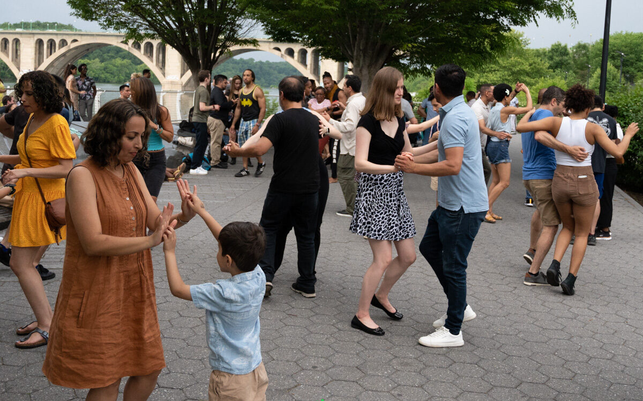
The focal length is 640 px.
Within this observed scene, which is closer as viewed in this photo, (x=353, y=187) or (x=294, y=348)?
(x=294, y=348)

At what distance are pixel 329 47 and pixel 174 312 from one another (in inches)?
615

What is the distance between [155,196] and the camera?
6273mm

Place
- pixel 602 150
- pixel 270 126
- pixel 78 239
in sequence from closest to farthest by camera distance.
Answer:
pixel 78 239 < pixel 270 126 < pixel 602 150

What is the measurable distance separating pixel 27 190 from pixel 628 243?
721cm

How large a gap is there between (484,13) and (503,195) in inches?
252

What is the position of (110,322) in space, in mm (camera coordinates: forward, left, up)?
(2652, 874, -505)

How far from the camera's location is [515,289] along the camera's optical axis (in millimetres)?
6047

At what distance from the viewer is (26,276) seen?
4102 mm

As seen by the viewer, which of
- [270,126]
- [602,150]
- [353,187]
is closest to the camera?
[270,126]

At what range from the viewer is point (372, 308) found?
5262 mm

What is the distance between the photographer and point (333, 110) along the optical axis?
12695mm

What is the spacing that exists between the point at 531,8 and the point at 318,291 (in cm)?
1367

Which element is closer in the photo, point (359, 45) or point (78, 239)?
point (78, 239)

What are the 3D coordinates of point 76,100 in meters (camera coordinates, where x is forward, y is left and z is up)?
(18.31, 7.00, 2.86)

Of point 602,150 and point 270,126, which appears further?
point 602,150

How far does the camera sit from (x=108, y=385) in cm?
267

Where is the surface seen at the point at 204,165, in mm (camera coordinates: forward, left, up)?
(13320, 2432, 735)

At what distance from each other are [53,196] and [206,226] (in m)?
3.91

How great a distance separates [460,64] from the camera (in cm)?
1777

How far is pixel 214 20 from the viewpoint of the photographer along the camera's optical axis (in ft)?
64.8

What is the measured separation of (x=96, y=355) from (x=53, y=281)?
10.8 feet

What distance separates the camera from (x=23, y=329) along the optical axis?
4.35 m
